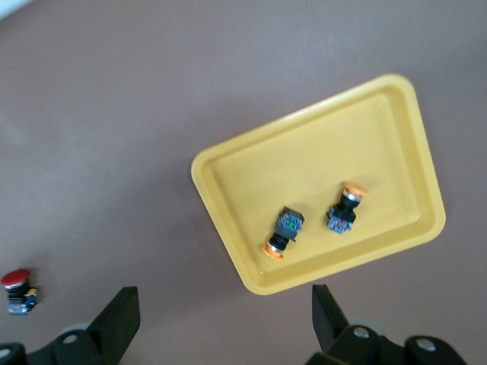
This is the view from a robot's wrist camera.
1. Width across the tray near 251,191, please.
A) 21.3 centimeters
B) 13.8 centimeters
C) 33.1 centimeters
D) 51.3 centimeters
C
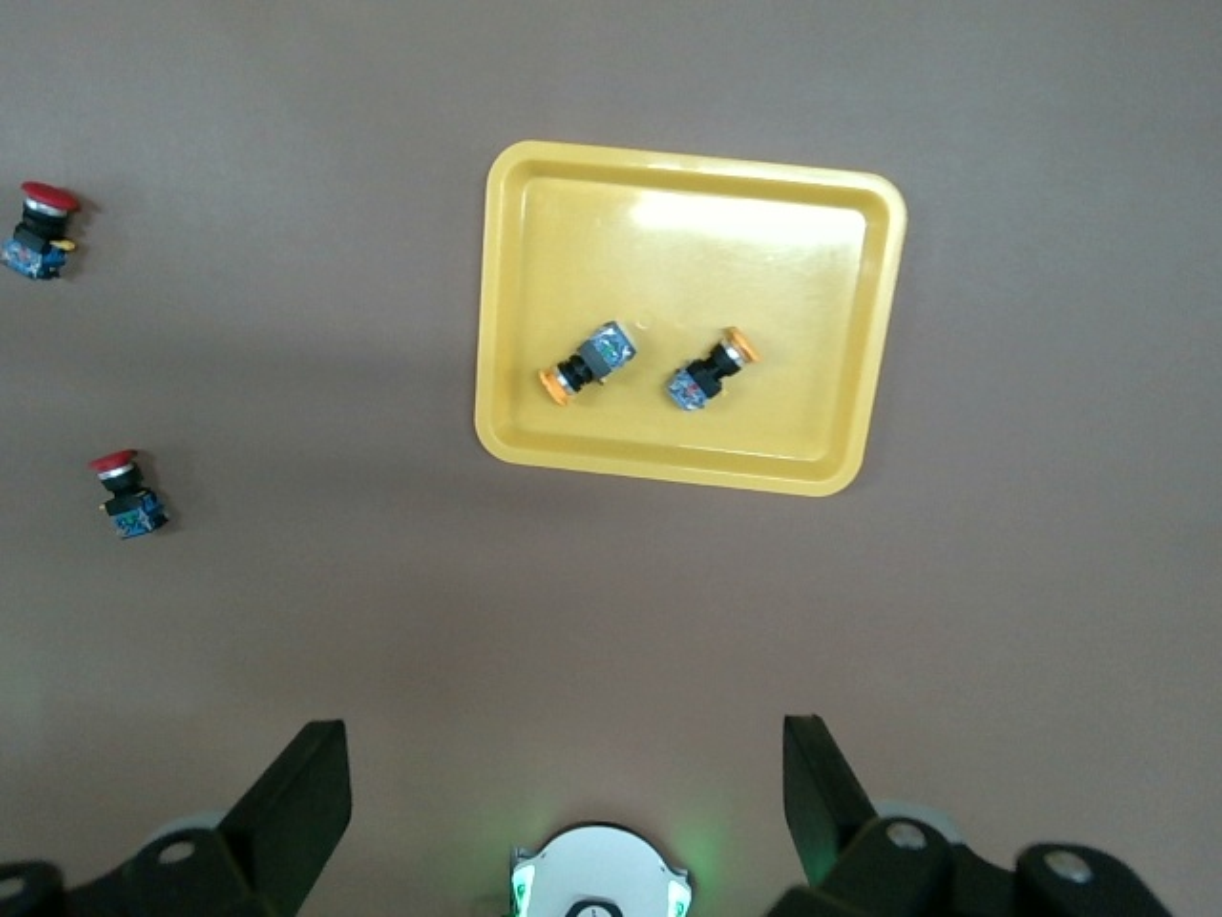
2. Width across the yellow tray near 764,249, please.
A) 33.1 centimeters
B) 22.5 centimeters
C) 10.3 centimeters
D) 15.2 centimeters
A
